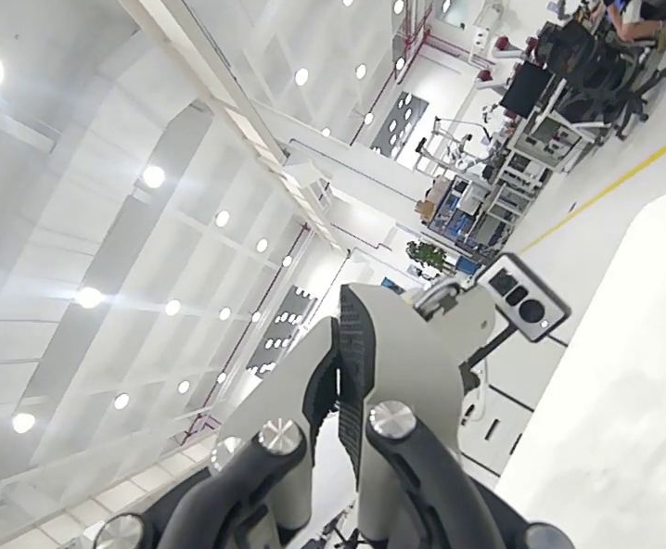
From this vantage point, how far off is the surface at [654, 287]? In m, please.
~0.487 m
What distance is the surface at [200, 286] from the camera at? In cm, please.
~638.3 cm
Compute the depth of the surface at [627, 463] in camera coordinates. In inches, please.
~14.6 in
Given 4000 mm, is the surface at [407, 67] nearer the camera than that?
No
